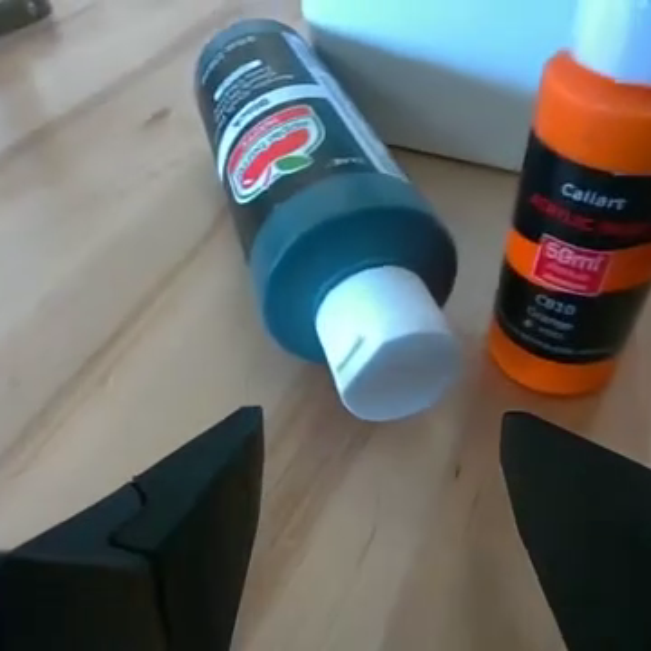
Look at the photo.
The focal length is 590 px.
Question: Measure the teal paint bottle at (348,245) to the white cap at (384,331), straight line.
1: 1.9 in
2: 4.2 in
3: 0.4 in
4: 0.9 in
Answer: 4

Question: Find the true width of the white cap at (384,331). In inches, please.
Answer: 1.0 in

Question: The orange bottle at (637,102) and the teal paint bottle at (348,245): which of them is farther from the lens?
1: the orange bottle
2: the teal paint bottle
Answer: 2

